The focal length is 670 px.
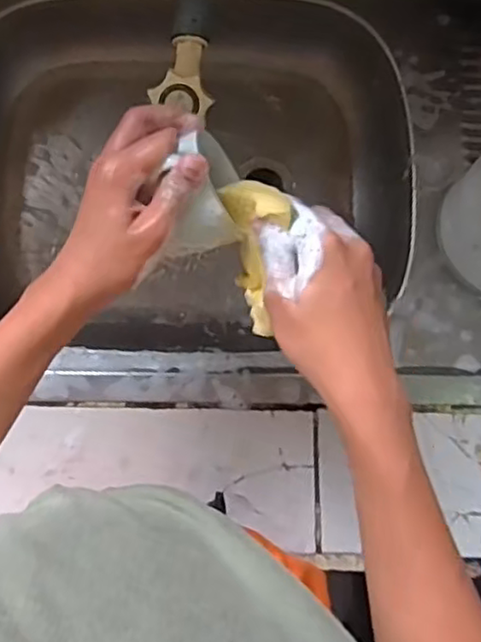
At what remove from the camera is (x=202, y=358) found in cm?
62.5

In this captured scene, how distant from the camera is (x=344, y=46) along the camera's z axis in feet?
2.327

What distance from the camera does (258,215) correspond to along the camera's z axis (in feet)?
1.375

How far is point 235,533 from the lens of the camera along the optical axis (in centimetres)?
37.7

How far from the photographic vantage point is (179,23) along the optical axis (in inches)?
20.74

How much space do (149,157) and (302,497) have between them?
0.354 m

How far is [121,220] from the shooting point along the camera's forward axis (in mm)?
400

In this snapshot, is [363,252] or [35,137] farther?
[35,137]

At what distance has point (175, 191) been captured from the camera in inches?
16.12

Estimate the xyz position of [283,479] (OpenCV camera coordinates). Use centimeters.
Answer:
(3.5, 13.5, 62.5)

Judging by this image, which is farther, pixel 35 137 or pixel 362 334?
pixel 35 137

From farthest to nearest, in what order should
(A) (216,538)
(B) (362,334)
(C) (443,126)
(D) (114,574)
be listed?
(C) (443,126)
(B) (362,334)
(A) (216,538)
(D) (114,574)

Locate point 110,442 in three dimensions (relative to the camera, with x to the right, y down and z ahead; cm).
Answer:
(-11.7, 10.5, 61.2)

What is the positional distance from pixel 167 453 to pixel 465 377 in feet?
0.926

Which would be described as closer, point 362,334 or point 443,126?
point 362,334

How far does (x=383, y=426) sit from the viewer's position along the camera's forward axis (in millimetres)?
393

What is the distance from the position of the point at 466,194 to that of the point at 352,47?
21.6 centimetres

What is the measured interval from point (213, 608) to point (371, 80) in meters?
0.578

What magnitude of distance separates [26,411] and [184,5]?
383 mm

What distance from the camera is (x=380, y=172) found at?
2.360 feet

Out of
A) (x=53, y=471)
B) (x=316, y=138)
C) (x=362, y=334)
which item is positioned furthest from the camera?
(x=316, y=138)

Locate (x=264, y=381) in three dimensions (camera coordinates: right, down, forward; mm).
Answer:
(20, 51, 626)

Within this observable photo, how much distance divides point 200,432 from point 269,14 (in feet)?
1.538
